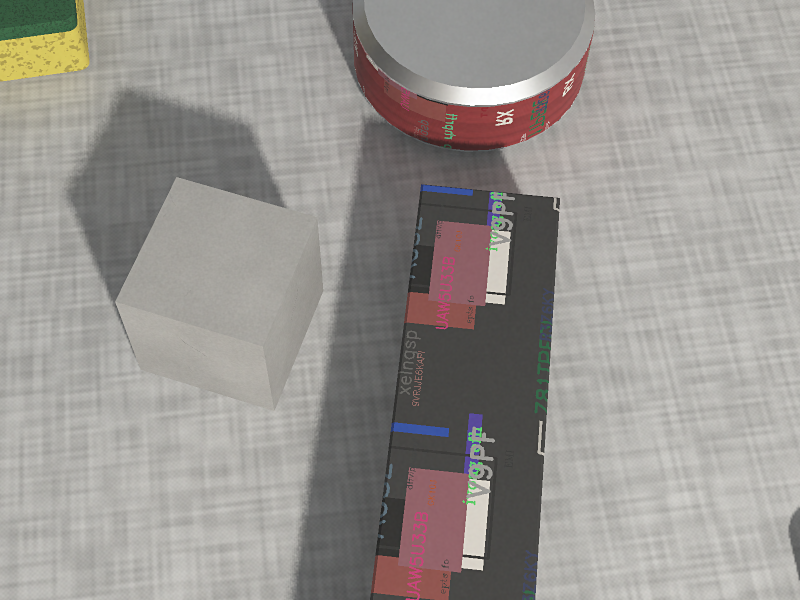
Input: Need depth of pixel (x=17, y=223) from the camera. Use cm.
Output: ~45.0 centimeters
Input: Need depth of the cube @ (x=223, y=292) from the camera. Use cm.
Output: ~38.5 centimeters
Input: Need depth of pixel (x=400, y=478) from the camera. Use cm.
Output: ~37.0 centimeters
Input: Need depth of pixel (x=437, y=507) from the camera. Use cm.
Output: ~36.6 centimeters
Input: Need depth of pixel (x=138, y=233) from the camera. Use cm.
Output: ~44.9 centimeters
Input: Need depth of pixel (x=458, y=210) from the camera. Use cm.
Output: ~41.3 centimeters
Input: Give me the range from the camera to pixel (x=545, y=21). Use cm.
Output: ~45.0 centimeters
